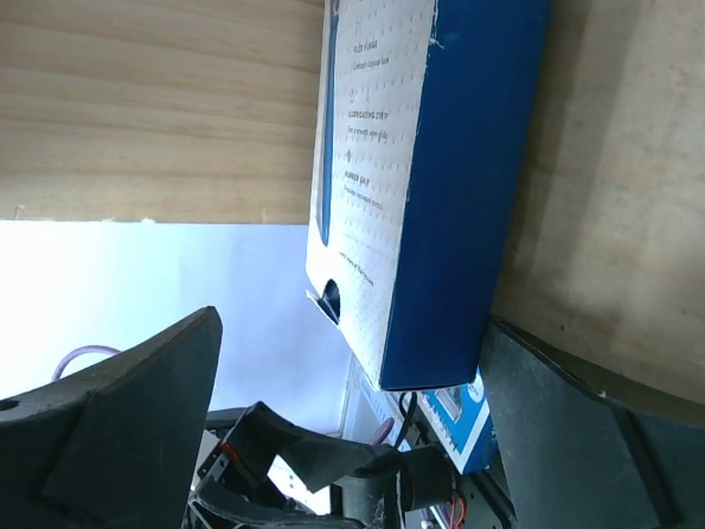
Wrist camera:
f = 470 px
**Work out how far the spot at pixel column 68, row 136 is from the camera's viewpoint.**
193 mm

**Depth ordering question: the spot at pixel column 587, row 517 in front of the spot at pixel column 654, row 371 relative to the camera?**
yes

**Let me know the depth of the spot at pixel column 134, row 176.**
209 mm

**The spot at pixel column 507, row 393 from the spot at pixel column 68, row 136, distance?**
197 mm

**Quick one: depth of the spot at pixel column 414, row 386?**
135 mm

**If I'm looking through this camera, how far away is the spot at pixel column 507, row 393?**
118 mm

**How far do you reckon the spot at pixel column 414, row 386 is from the spot at pixel column 290, row 18?**
168 mm

